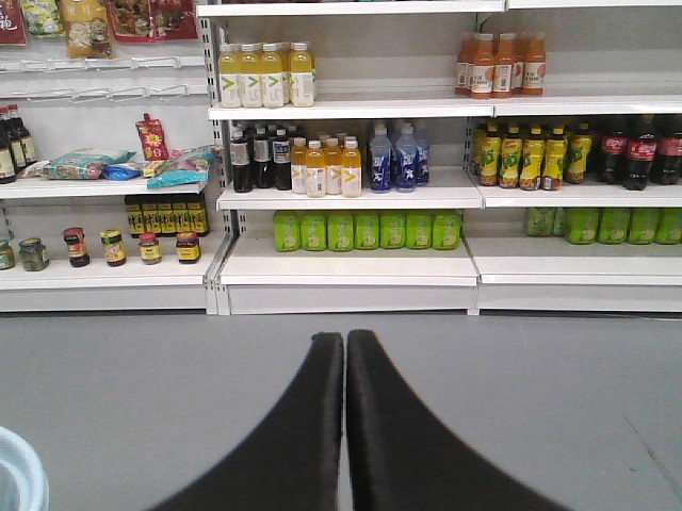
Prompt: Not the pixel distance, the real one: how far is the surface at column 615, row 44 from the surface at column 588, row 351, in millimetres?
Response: Approximately 1054 mm

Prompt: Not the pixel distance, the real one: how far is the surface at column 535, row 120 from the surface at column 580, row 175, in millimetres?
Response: Approximately 242 mm

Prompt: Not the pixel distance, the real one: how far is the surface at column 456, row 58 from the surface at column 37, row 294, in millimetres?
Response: Approximately 1689 mm

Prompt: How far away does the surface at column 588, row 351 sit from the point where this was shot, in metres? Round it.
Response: Approximately 1.65 m

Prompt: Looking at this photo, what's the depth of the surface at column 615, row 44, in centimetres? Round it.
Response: Approximately 183 cm

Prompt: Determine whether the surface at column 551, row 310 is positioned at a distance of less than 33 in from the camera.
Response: No

